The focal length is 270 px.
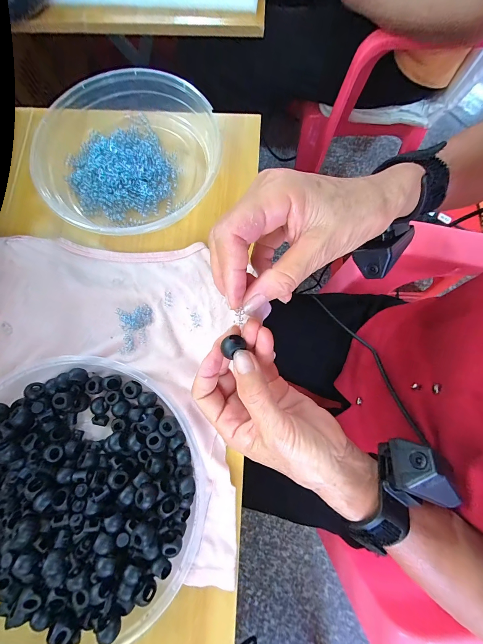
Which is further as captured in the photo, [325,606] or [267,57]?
[325,606]

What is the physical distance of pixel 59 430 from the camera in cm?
26.0

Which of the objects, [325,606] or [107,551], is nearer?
[107,551]

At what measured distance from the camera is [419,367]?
0.283m

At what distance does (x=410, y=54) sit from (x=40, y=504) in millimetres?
775

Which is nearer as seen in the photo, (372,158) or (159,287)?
(159,287)

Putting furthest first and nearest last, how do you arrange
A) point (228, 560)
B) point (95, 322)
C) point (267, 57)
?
point (267, 57)
point (95, 322)
point (228, 560)

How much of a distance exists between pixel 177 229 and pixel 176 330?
0.121m

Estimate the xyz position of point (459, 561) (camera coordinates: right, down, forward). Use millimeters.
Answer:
(172, 189, 211)

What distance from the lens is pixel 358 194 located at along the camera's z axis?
0.164 m

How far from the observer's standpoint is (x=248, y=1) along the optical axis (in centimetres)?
43.3

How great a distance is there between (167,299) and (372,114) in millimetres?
617

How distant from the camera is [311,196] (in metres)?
0.154

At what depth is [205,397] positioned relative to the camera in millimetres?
204

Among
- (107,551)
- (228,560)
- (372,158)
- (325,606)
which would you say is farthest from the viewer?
(372,158)

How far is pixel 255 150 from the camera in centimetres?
33.0

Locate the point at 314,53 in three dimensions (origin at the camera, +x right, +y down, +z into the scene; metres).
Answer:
(0.130, -0.476, 0.475)

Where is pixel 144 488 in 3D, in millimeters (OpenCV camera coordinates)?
(-82, 142, 228)

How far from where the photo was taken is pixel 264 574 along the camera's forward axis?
689mm

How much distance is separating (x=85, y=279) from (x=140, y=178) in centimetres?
13.0

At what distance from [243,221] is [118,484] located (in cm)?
24.2

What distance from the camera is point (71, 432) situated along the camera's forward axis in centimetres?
26.2

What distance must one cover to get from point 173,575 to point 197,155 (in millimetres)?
433
